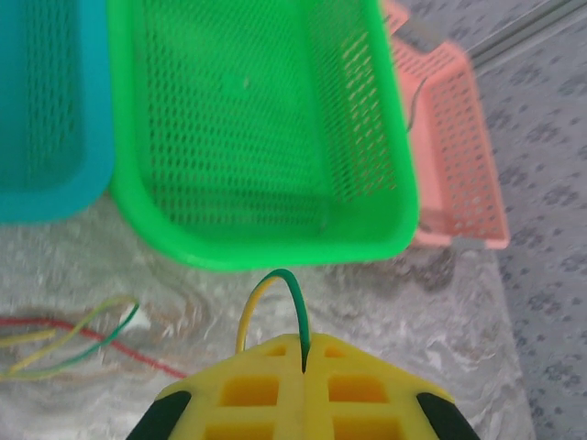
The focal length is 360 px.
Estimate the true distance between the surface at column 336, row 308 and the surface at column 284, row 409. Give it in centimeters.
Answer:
32.3 cm.
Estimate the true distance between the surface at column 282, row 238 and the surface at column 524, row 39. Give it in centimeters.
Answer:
62.5 cm.
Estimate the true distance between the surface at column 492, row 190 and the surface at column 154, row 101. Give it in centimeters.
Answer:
43.0 cm.
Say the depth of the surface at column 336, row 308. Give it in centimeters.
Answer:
37.3 cm.
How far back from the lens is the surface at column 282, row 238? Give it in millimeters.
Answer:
337 mm.
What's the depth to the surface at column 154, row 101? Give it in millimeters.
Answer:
300 mm.
